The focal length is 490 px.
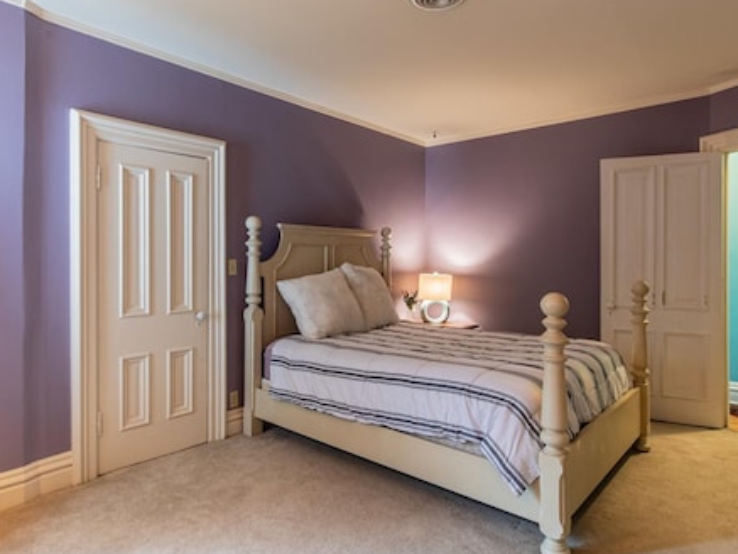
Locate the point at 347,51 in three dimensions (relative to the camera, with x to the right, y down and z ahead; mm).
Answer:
(-136, -1352, 2878)

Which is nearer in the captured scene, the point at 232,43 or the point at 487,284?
the point at 232,43

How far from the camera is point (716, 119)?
3551 millimetres

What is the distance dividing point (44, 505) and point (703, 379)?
4112mm

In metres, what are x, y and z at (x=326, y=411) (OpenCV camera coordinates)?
(-0.24, 0.75, 2.77)

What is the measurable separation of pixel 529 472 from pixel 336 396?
1.08m

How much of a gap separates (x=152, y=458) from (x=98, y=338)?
2.62ft

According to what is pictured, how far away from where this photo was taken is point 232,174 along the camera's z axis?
127 inches

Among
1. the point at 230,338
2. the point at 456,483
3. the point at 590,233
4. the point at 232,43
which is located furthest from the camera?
the point at 590,233

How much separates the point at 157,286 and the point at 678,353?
3.62 m

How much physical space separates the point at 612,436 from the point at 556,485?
773 mm

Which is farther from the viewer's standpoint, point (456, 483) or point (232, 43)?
point (232, 43)

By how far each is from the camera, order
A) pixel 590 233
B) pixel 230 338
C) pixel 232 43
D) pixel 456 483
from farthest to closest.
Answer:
pixel 590 233 > pixel 230 338 > pixel 232 43 > pixel 456 483

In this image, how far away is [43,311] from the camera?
2396 millimetres

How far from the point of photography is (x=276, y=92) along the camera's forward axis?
3.51m

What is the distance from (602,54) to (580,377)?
1.95 meters

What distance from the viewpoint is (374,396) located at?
2542 millimetres

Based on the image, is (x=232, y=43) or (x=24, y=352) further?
(x=232, y=43)

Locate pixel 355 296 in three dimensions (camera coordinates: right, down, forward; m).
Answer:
(-0.11, 0.14, 3.58)

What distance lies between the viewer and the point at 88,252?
254cm

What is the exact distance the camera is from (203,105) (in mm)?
3073

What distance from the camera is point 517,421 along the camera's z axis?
6.77ft

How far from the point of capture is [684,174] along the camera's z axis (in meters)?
3.58
